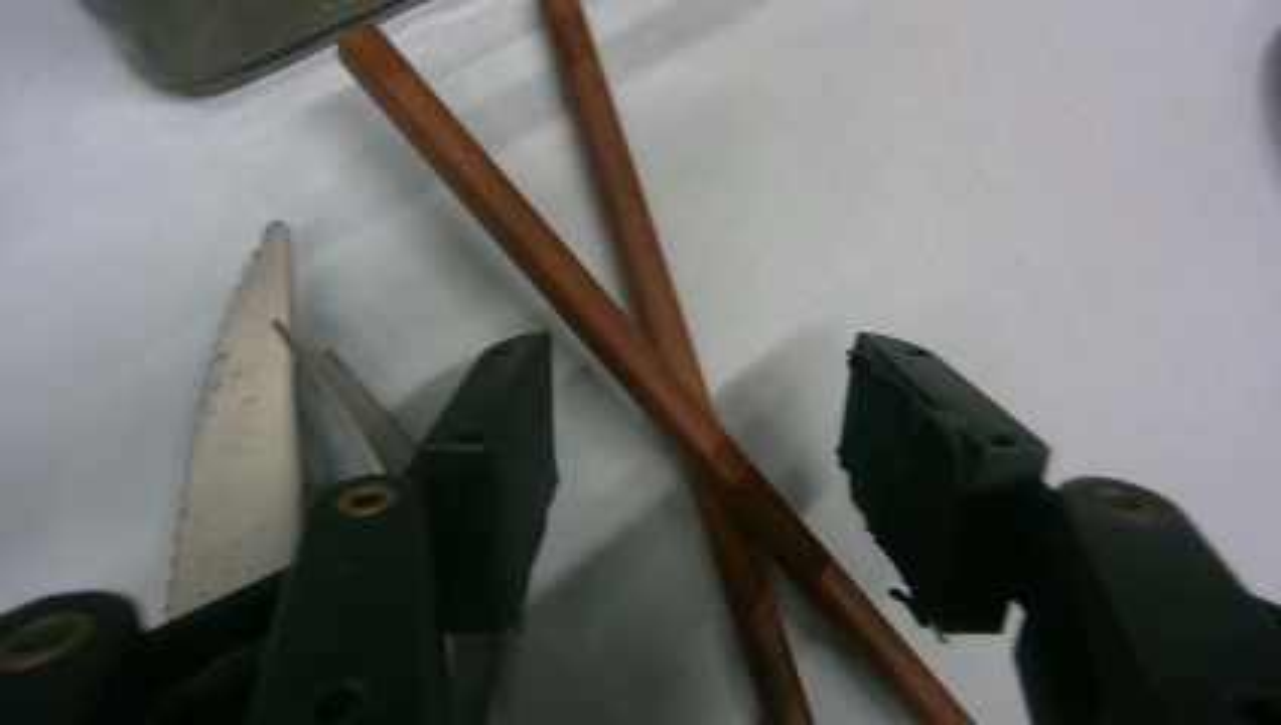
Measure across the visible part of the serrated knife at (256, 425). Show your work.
Real size: about 1.4 cm
Endpoints: (196, 414), (297, 433)
Size in pixels = sqrt((297 - 196)^2 + (433 - 414)^2) = 103 px
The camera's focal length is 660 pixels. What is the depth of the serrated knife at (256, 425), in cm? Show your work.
Depth = focal length * real size / size in pixels = 660 * 1.4 / 103 = 9.0 cm
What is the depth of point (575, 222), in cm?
12.1
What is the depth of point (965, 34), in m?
0.150
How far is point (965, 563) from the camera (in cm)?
7.2
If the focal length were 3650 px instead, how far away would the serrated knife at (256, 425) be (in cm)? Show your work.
Depth = focal length * real size / size in pixels = 3650 * 1.4 / 103 = 49.6 cm
